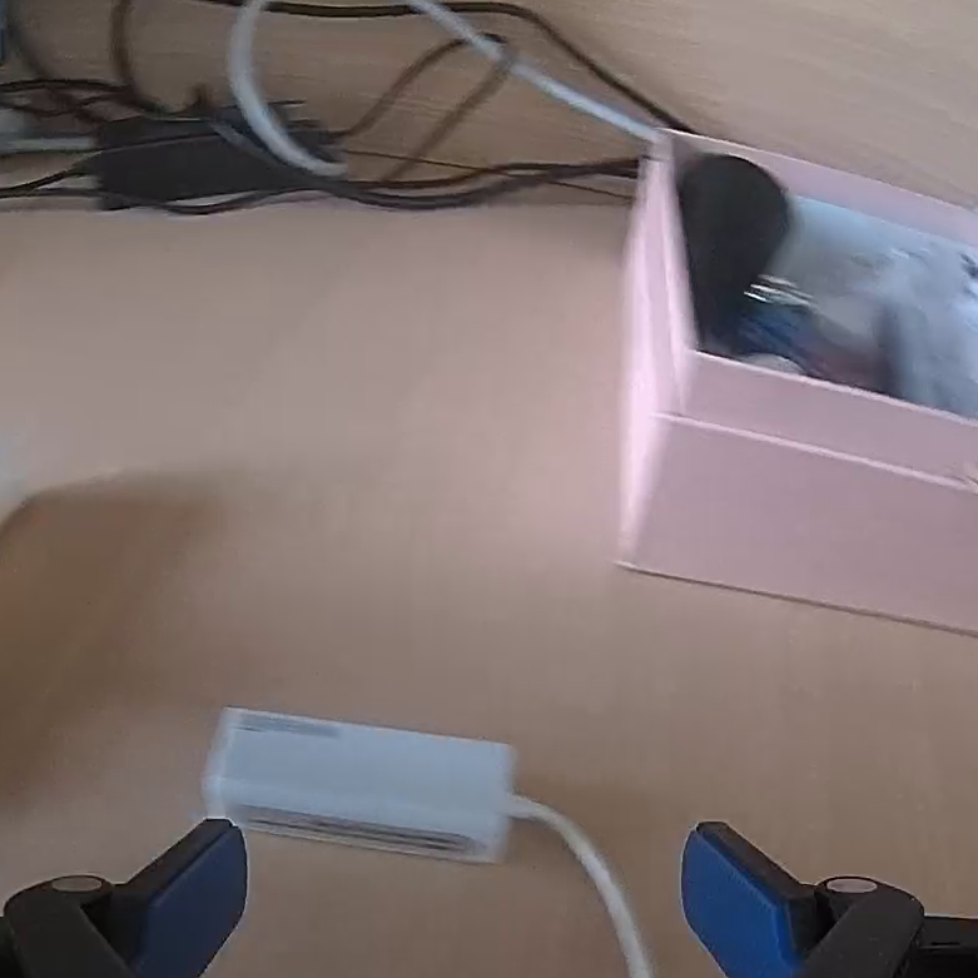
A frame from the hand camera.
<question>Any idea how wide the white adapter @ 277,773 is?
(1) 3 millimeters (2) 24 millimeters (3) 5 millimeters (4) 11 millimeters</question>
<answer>(2) 24 millimeters</answer>
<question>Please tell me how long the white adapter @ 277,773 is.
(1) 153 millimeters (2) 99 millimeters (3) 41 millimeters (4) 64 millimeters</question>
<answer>(4) 64 millimeters</answer>
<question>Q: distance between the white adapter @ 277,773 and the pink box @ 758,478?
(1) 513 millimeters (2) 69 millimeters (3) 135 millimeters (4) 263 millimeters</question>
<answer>(3) 135 millimeters</answer>
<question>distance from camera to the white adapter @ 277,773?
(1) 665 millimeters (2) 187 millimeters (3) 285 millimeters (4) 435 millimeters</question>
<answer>(2) 187 millimeters</answer>
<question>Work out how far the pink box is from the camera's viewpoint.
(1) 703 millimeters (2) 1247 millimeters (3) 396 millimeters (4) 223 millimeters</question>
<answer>(4) 223 millimeters</answer>
